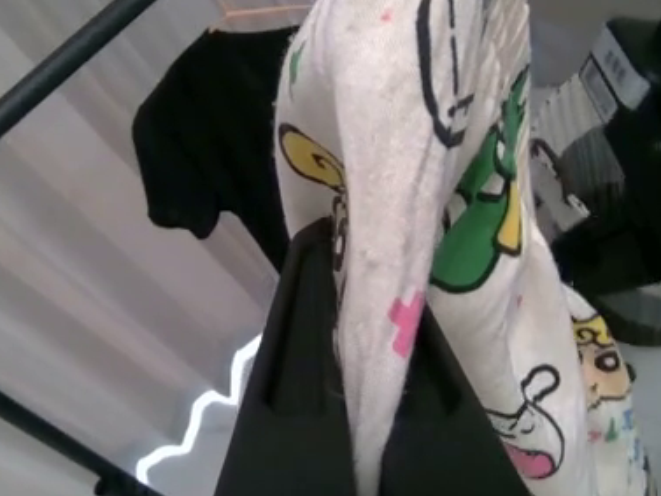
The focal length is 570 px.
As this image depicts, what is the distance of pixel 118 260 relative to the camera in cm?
123.5

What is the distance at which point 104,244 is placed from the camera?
1196mm

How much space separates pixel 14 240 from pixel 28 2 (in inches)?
17.14

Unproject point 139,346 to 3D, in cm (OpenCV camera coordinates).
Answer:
(-47.1, 24.0, 135.8)

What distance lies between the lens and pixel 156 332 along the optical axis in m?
1.38

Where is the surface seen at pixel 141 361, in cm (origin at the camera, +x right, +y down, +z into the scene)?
(-47.5, 28.3, 138.1)

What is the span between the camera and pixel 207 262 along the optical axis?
143.0 centimetres

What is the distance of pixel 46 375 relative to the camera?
119.7 centimetres

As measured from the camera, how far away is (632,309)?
110.4cm

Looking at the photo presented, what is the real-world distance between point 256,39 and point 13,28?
1.590 ft

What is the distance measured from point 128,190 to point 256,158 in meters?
0.55

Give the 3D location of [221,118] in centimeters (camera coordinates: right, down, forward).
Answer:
(-14.1, -16.6, 71.9)

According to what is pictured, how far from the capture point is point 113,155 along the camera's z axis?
3.738 feet

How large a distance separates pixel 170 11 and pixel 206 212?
1.722ft

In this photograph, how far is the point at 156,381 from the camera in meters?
1.44

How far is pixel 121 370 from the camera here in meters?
1.34
